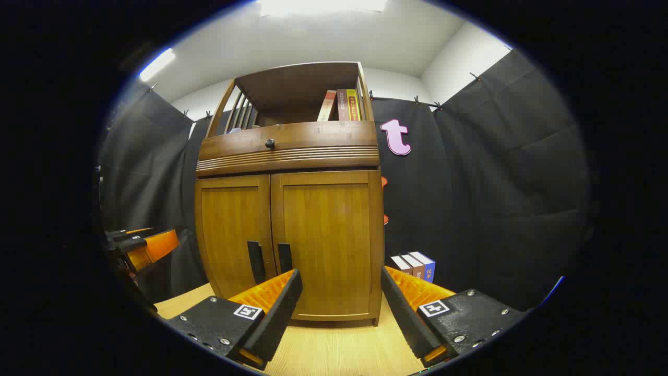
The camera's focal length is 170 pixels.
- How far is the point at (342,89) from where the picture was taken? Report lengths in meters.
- 0.627 m.
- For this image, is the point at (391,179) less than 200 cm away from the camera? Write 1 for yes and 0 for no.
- 1
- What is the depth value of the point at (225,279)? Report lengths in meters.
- 0.392 m.
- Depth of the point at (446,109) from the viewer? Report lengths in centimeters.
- 94.4 cm.
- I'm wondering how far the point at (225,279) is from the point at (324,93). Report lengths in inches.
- 40.2 in.
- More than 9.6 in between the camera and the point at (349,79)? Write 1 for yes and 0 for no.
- 1
